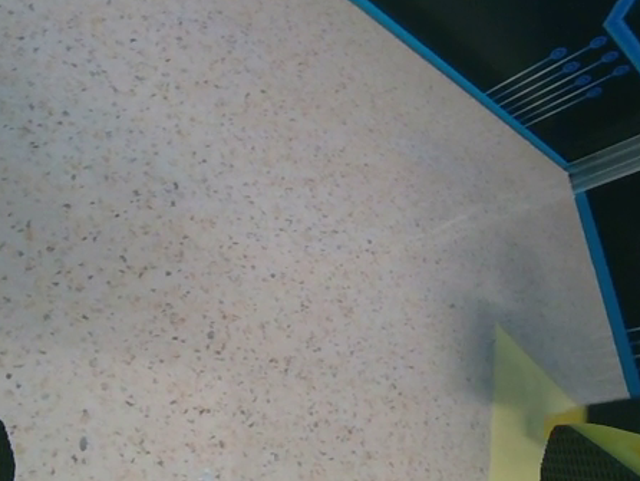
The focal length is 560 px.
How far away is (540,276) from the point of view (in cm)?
65.4

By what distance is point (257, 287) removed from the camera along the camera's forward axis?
32.5 centimetres

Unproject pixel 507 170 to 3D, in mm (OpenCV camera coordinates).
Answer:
(222, -84, 689)

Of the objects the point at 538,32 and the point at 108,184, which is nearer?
the point at 108,184

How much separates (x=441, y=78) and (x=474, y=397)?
353 millimetres

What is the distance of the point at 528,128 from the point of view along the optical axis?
2.754 ft

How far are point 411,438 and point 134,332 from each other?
0.215 metres

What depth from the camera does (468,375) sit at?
46.6 centimetres

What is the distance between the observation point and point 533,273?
63.8 centimetres

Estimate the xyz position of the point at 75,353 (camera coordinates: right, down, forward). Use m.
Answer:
(-0.106, 0.049, 0.233)

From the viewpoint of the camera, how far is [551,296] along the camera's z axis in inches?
25.88

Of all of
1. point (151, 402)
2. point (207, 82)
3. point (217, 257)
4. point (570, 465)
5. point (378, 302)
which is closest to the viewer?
point (570, 465)

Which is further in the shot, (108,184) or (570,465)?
(108,184)

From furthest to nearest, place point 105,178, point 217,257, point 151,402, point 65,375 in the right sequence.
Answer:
point 217,257 > point 105,178 > point 151,402 > point 65,375

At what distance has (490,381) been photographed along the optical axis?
488 millimetres

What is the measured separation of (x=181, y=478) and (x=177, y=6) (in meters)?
0.283

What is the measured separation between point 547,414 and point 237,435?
375 millimetres

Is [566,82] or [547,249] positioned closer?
[547,249]

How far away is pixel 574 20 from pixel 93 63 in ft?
1.861

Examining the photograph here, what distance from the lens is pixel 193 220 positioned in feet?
1.004

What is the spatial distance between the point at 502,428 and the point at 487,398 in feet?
0.095

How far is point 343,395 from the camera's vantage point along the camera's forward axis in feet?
1.145

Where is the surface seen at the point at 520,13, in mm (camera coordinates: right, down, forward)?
(220, -251, 637)
